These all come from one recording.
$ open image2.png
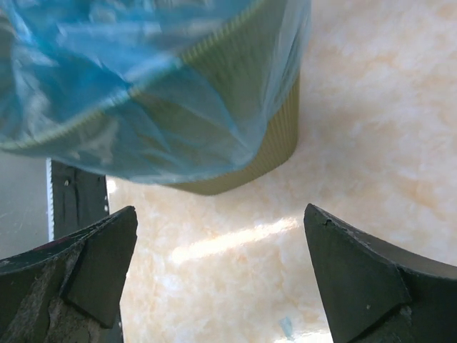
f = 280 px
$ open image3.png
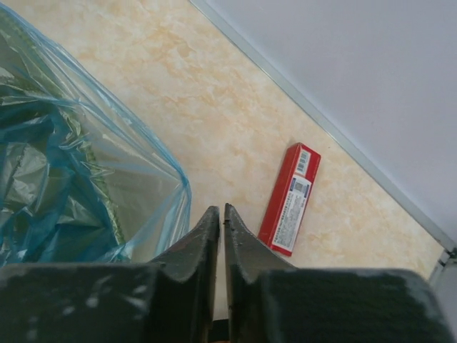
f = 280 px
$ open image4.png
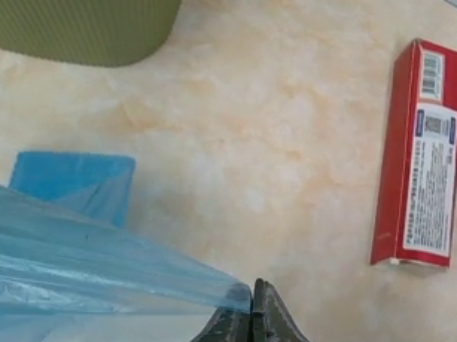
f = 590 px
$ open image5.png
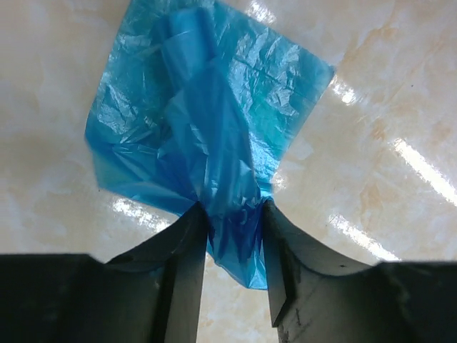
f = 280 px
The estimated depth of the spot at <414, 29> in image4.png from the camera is 529 mm.
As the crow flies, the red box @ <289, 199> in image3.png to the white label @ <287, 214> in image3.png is 26 mm.
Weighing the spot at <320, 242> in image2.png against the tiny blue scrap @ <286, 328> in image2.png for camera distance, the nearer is the spot at <320, 242> in image2.png.
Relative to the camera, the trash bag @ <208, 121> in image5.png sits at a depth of 126 mm.
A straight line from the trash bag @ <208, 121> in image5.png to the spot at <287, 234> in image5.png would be 61 mm long.
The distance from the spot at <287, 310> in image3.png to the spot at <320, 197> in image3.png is 514 mm.
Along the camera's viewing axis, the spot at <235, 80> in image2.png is 145 mm out.
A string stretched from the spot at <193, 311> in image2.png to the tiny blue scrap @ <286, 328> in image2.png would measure 130 mm.
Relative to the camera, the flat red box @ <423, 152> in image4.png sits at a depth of 440 mm.
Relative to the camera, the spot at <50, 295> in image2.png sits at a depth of 73 mm.
